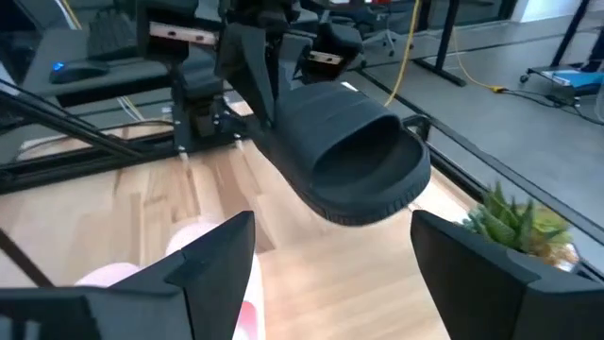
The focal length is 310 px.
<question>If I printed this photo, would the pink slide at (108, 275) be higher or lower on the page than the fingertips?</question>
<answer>lower</answer>
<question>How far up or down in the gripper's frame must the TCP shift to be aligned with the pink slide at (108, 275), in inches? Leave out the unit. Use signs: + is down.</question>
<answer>5</answer>
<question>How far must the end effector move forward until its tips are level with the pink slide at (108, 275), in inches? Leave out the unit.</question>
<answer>5</answer>
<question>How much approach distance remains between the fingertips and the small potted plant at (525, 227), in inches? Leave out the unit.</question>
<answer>7</answer>
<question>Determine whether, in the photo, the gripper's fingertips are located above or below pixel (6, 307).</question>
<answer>above</answer>
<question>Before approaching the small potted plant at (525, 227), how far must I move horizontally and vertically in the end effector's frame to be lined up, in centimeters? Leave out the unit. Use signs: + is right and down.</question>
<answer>21, 11</answer>
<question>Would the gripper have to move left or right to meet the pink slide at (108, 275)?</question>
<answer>left</answer>
